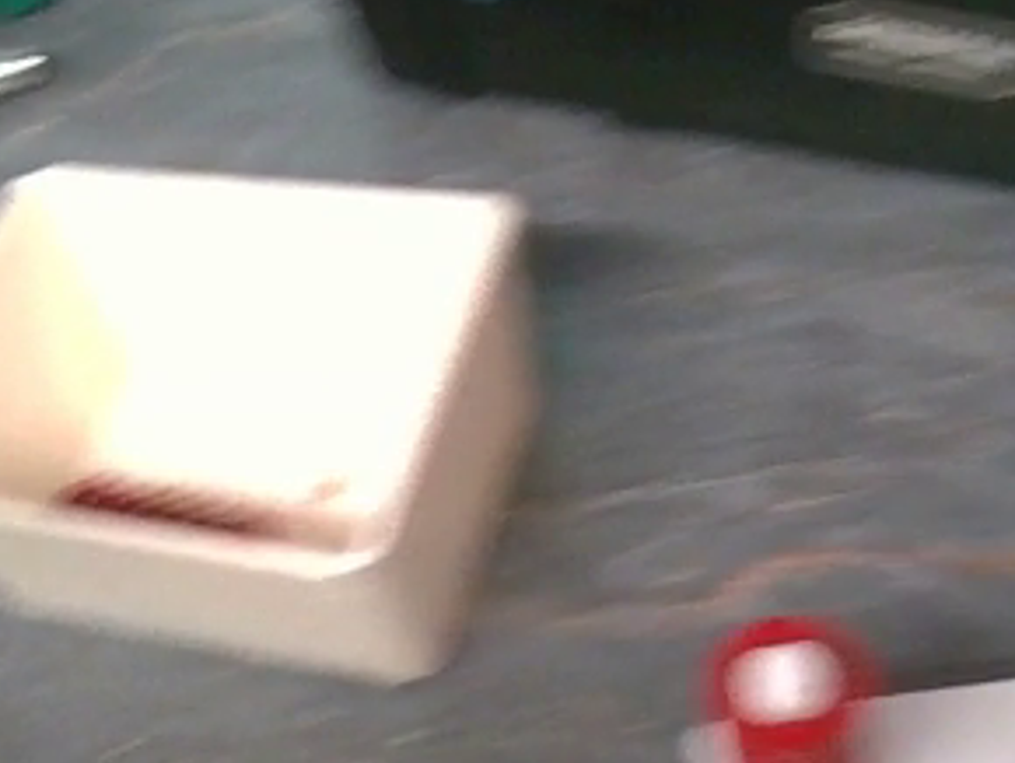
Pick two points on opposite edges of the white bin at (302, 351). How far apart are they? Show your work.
Real size ≈ 11.9 cm
Edges: (152, 633), (241, 180)
Size in the image = √((241 − 152)² + (633 − 180)²) = 462 px
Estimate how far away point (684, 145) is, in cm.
43.1
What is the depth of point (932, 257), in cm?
38.9
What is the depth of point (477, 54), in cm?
43.2
